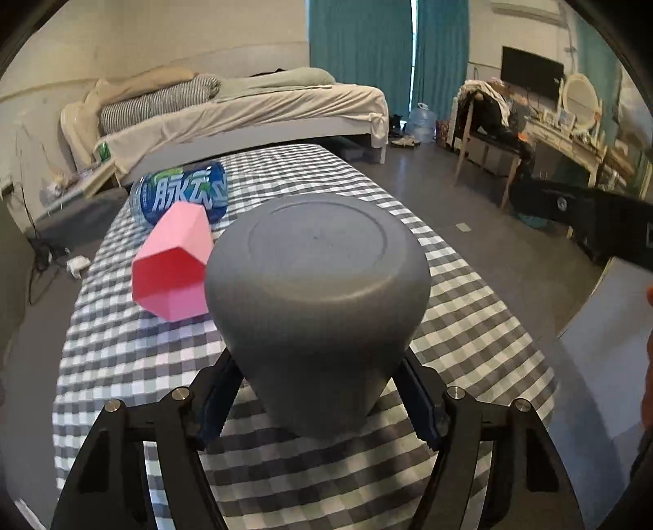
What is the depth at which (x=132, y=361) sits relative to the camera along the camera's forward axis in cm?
14.0

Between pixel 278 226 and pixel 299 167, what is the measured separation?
1.095 ft

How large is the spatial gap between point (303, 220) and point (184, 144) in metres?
1.547

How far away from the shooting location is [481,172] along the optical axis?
1.850 m

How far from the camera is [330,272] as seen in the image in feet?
0.204

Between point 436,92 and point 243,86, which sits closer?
point 243,86

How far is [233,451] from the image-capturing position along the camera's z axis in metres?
0.106

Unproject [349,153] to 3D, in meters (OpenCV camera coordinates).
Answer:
(0.254, -0.977, 1.765)

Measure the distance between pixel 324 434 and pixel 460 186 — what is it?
193.4 centimetres

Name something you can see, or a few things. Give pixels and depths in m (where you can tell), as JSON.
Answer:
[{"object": "blue-labelled bottle", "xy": [181, 195]}, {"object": "worktop", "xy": [469, 326], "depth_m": 0.158}, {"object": "grey cup", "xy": [316, 301], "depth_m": 0.057}, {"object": "pink faceted cup", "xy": [171, 265], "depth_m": 0.139}]

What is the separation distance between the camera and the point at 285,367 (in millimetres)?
62

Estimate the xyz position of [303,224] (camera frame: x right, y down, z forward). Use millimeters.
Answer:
(-4, -16, 75)

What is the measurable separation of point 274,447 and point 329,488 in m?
0.037

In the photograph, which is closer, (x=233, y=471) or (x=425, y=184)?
(x=233, y=471)

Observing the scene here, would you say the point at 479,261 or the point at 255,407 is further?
the point at 479,261

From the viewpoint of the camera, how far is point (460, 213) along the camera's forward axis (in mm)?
1253

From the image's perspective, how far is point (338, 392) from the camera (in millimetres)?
72

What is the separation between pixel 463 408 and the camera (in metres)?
0.065
